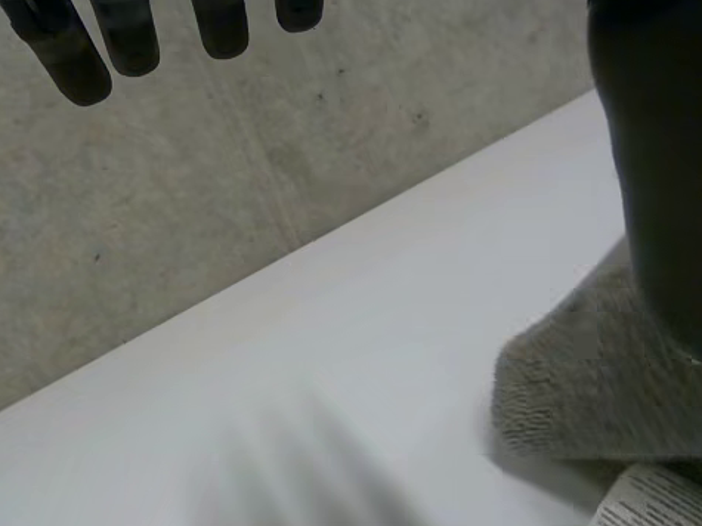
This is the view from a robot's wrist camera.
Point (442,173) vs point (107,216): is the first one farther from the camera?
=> Yes
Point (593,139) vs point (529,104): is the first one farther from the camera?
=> No
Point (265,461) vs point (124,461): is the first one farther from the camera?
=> No
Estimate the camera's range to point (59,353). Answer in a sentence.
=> It's about 0.618 metres away.
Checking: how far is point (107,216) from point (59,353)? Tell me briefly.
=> Around 0.160 metres, point to point.
